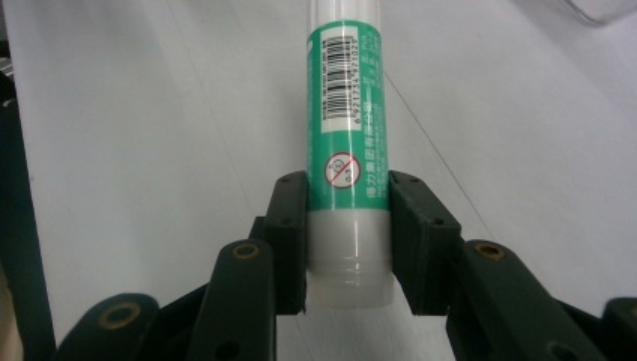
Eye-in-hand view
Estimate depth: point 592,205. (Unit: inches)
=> 5.5in from the camera.
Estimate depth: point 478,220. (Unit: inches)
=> 5.6in from the camera.
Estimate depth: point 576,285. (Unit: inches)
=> 5.2in from the camera.
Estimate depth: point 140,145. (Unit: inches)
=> 7.0in from the camera.
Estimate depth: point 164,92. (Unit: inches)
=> 7.3in from the camera.
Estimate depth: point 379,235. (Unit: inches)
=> 3.1in from the camera.
